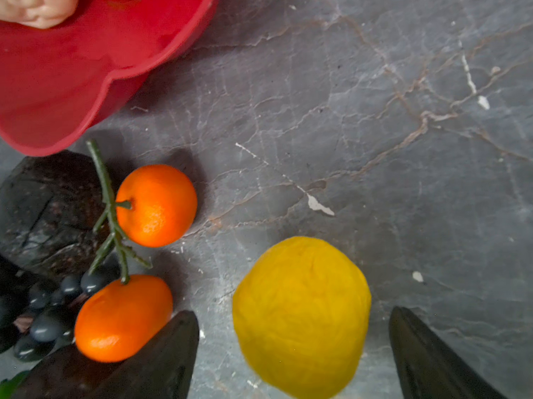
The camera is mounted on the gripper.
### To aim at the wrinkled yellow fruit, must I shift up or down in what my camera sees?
up

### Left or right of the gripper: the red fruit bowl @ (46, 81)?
left

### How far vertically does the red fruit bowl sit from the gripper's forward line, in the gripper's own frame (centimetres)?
up: 7.4 centimetres

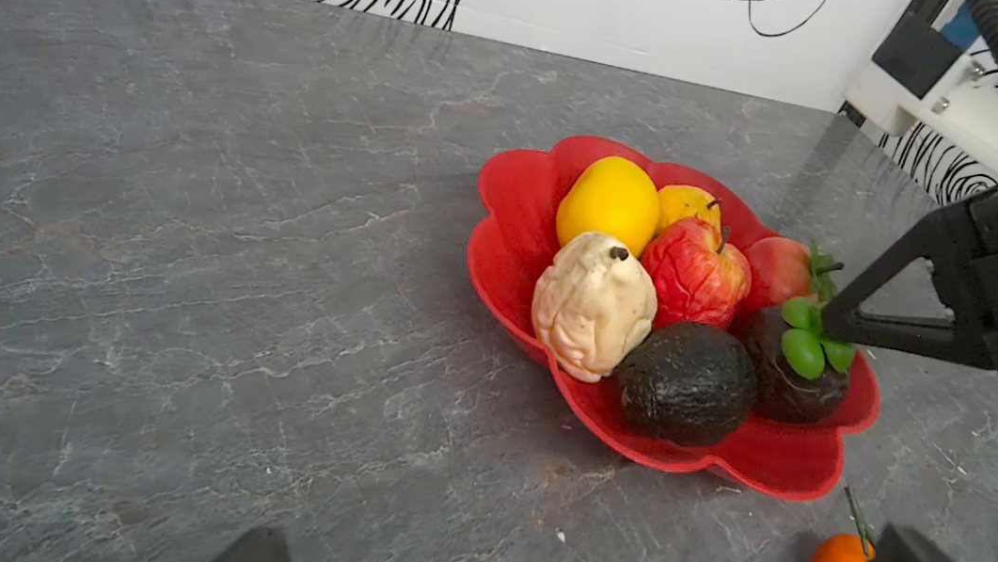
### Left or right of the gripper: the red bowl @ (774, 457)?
right

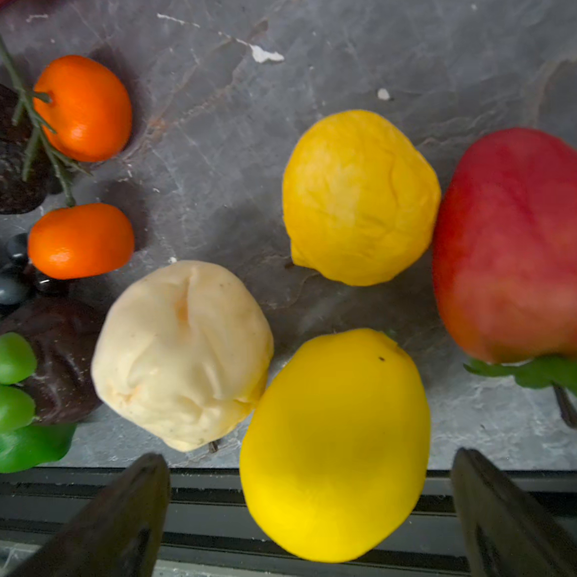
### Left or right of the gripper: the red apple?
right

